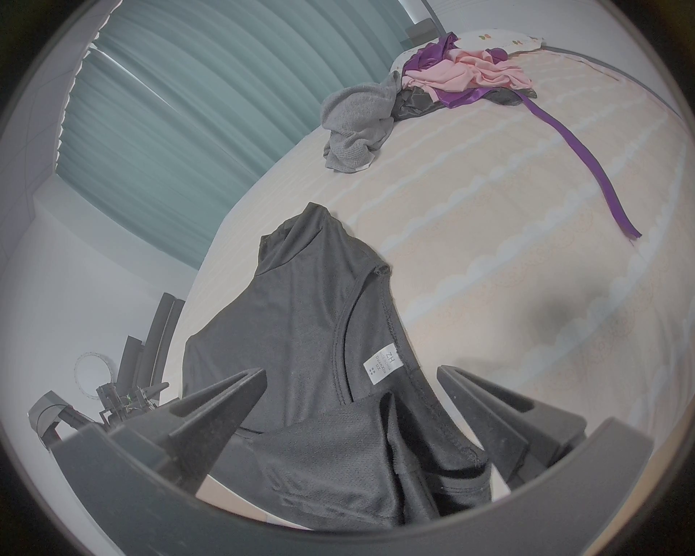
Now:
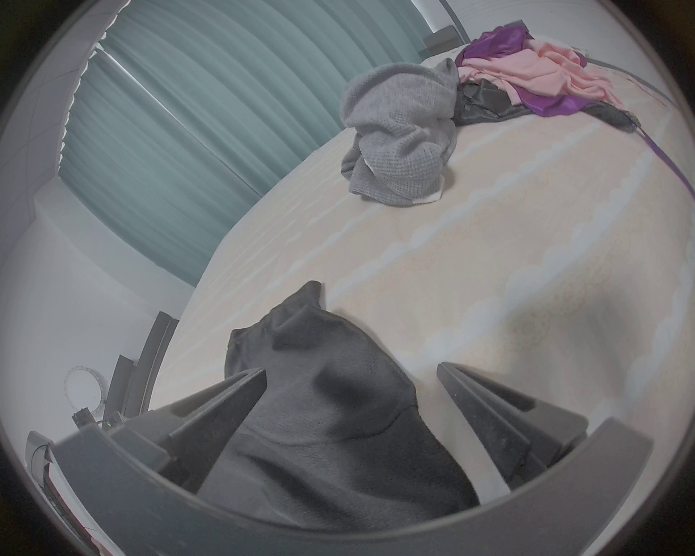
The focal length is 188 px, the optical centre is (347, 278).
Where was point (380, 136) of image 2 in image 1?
[339, 136]
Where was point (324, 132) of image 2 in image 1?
[314, 117]
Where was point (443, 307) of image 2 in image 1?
[356, 206]
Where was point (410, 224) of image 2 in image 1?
[352, 180]
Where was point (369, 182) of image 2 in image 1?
[335, 161]
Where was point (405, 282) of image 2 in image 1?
[345, 202]
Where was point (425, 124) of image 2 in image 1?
[364, 127]
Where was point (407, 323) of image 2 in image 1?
[343, 215]
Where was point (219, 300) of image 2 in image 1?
[236, 252]
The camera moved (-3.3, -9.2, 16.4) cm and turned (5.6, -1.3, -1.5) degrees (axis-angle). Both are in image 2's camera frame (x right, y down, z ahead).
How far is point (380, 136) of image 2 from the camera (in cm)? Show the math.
Same point in image 1: (339, 136)
Lens distortion: too large to triangulate
Depth by eye: about 14.7 cm
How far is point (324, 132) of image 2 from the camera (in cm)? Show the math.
Same point in image 1: (314, 117)
Lens distortion: too large to triangulate
Depth by eye: about 109.0 cm
